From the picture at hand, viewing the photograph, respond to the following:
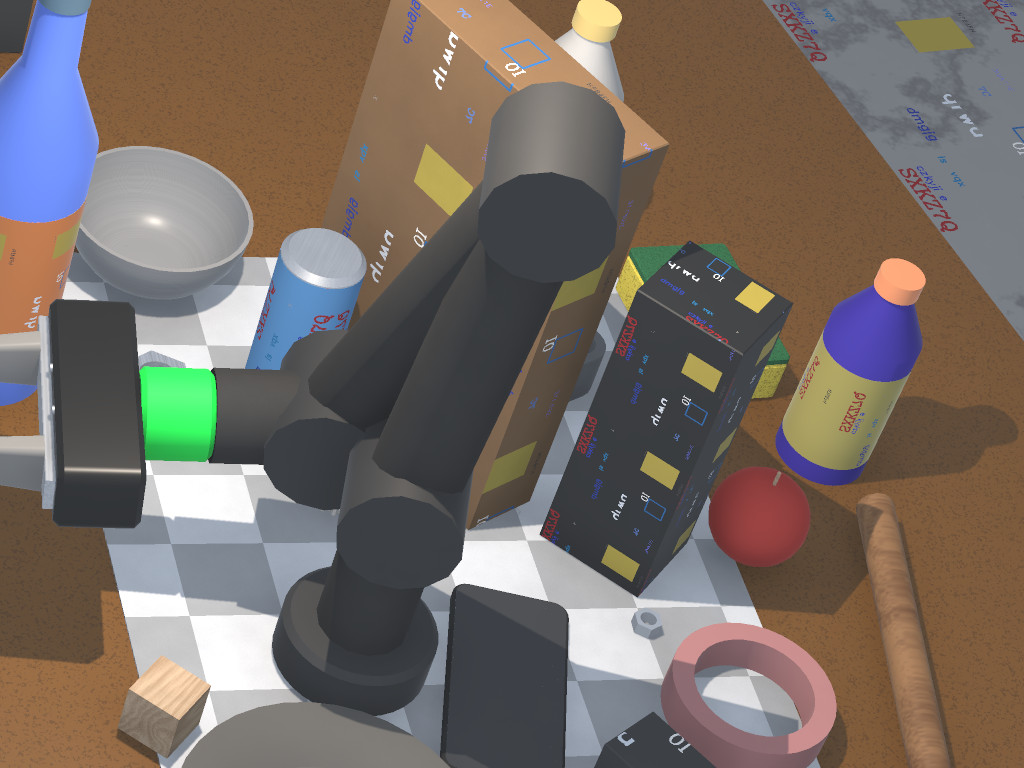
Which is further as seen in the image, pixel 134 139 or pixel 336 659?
pixel 134 139

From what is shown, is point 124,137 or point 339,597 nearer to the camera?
point 339,597

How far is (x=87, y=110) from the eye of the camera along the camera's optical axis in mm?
1859

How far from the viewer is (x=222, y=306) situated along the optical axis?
6.853 feet

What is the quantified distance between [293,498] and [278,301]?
0.157 m

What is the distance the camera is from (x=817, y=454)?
210.9 centimetres

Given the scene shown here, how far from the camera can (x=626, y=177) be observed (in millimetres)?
1832

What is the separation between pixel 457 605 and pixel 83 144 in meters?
0.354

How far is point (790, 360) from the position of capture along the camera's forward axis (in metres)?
2.208

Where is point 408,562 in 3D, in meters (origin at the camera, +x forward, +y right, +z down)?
(1.784, -0.057, 0.098)

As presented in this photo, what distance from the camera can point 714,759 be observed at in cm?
190.8

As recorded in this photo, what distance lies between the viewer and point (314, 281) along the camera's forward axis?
192.7 cm

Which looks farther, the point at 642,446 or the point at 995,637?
the point at 995,637

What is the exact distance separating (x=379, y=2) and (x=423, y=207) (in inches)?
19.03

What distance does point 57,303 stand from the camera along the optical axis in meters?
1.850

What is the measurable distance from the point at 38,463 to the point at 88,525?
0.044 m

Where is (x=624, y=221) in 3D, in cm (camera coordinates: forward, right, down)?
(186.7, 6.5, -9.4)

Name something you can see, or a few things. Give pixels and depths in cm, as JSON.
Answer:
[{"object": "nut", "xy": [647, 618], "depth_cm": 198.2}]
